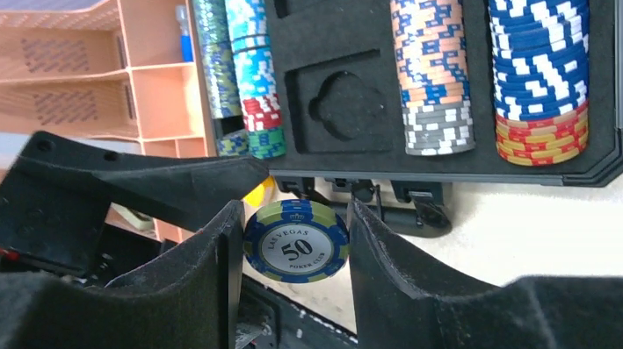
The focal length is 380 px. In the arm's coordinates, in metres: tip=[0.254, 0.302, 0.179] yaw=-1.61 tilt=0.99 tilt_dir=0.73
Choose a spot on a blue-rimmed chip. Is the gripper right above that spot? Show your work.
Blue-rimmed chip: at (295, 243)
Where the gripper would land: (297, 209)
Offset right in the picture ≈ 0.008 m
Offset up in the picture ≈ -0.009 m
Picture right, in the arm's axes = (cos(yaw), sin(yaw)) = (cos(-1.61), sin(-1.61)) = (-0.039, -0.999)
Picture up, in the arm's axes = (-sin(yaw), cos(yaw)) = (0.999, -0.039)
Move = offset right × picture right + offset up × picture up = 0.008 × (-0.039, -0.999) + (-0.009) × (0.999, -0.039) = (-0.009, -0.008) m
New position = tip + move = (0.254, 0.302) + (-0.009, -0.008) = (0.245, 0.294) m
Length of the move = √((-0.009)² + (-0.008)²) = 0.012 m
Lined up (within 0.02 m)? 0.012 < 0.02, so yes
